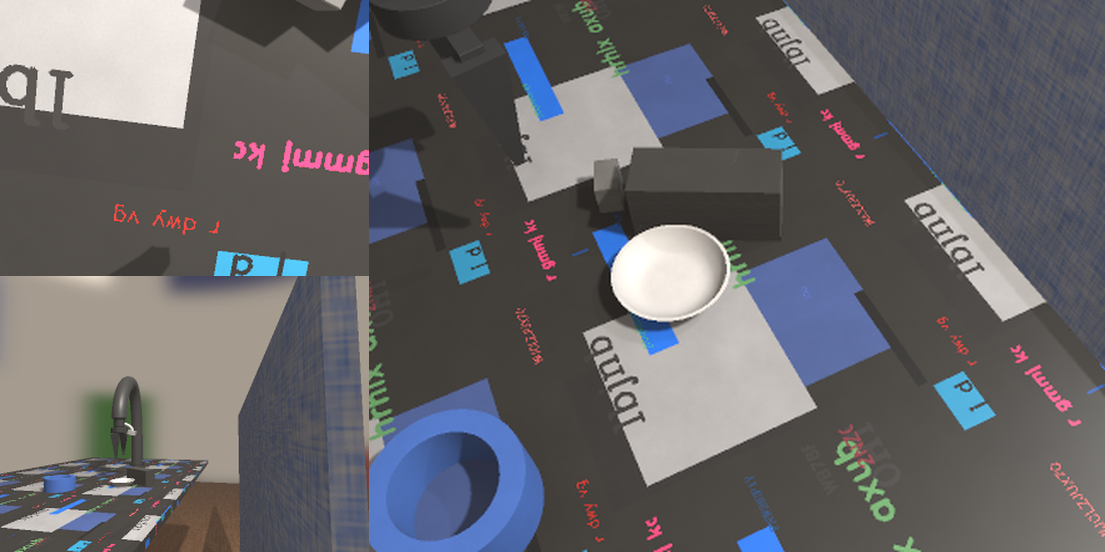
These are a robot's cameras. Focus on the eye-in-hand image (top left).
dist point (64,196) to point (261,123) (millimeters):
92
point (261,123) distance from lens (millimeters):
213
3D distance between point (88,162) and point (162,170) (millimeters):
32
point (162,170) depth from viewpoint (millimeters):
217
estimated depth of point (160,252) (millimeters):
227
